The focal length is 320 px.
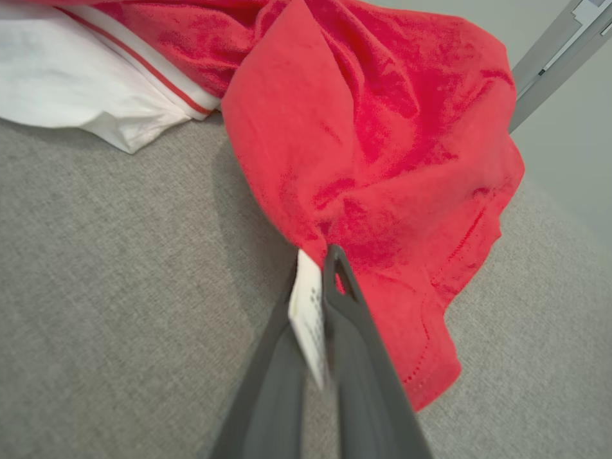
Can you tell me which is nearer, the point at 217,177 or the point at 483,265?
the point at 217,177

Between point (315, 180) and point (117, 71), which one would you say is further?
point (117, 71)

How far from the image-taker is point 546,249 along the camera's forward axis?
0.23 m

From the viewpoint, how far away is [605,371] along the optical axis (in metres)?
0.18

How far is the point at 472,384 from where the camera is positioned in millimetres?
147

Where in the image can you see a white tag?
(307,314)

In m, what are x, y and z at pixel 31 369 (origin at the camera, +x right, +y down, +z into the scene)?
(-0.090, 0.046, 0.100)

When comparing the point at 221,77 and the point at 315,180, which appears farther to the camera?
the point at 221,77

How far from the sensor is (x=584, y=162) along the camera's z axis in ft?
1.67

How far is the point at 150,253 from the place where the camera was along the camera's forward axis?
0.13 meters

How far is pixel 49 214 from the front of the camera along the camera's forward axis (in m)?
0.12

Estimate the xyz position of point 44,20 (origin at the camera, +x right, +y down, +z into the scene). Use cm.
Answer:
(-12.8, -10.2, 14.8)

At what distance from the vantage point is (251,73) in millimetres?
132

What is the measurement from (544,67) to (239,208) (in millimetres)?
583

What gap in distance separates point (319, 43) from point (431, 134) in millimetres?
79

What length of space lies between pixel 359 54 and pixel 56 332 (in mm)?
202

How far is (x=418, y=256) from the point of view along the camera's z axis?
138 millimetres

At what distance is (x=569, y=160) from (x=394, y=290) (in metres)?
0.59
